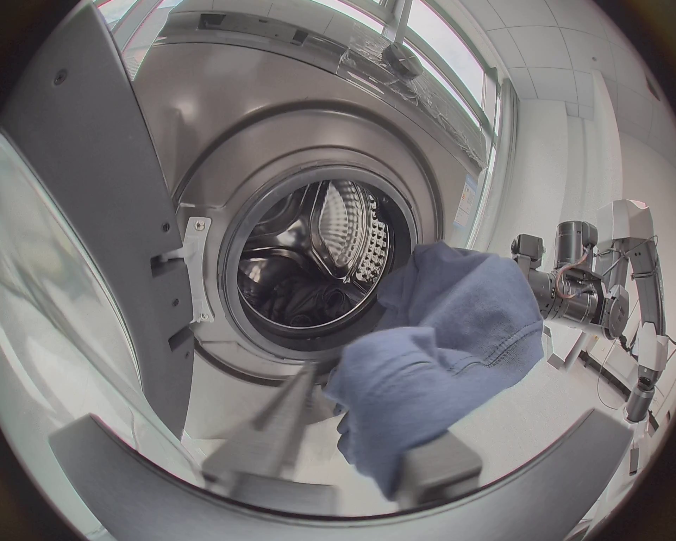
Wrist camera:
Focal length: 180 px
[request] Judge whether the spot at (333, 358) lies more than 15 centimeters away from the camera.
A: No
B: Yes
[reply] B
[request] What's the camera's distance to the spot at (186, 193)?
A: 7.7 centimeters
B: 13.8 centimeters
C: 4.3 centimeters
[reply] B
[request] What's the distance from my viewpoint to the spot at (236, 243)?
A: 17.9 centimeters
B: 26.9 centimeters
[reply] A
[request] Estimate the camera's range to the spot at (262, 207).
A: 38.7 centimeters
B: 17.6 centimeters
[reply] B
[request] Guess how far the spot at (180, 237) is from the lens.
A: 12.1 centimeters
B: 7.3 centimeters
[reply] A
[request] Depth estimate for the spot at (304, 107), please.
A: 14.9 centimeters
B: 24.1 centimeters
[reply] A
